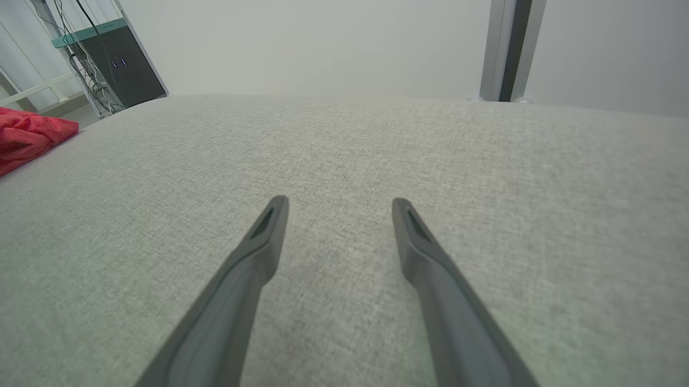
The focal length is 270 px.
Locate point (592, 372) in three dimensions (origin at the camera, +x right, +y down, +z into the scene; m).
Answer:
(0.068, 0.050, 0.068)

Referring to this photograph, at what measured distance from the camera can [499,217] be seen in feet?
0.377

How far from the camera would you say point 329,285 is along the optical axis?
0.104 metres

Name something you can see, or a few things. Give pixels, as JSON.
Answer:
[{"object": "garment", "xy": [27, 136]}, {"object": "dark cabinet", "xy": [115, 64]}]

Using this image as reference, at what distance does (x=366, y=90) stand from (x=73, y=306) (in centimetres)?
55.8

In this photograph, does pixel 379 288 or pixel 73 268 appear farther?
pixel 73 268

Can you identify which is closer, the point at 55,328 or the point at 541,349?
the point at 541,349

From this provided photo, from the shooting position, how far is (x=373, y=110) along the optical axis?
0.232m

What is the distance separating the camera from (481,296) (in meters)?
0.090

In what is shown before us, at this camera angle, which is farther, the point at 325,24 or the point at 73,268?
the point at 325,24

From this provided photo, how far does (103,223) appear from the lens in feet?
0.549

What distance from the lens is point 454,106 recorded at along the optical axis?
0.696ft

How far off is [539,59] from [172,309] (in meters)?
0.556

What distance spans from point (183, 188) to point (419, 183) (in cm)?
15.6

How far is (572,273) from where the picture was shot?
0.296 ft

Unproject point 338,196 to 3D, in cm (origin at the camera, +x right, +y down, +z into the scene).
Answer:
(-0.3, 0.3, 14.6)

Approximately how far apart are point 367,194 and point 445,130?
0.280 feet

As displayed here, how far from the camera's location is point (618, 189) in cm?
11.5
